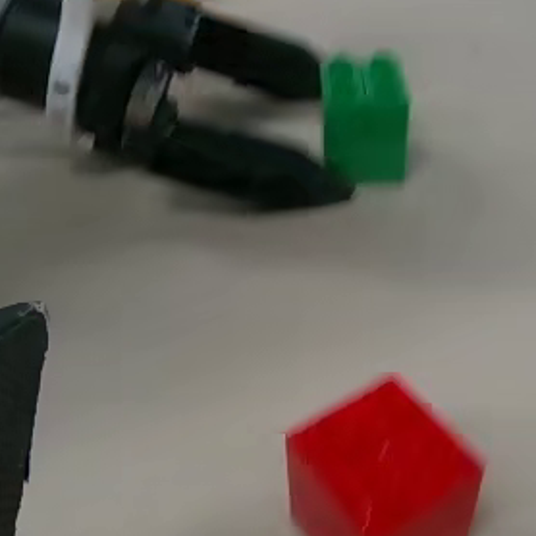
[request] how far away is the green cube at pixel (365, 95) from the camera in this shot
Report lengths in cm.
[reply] Depth: 26.6cm.
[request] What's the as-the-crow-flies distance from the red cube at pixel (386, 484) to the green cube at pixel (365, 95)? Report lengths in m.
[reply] About 0.152m, straight-line.
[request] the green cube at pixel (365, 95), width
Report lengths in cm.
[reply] I'd put it at 2.8cm.
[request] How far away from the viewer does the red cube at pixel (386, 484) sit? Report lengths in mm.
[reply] 151mm, roughly.
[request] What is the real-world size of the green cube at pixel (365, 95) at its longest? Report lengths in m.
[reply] Around 0.041m long.
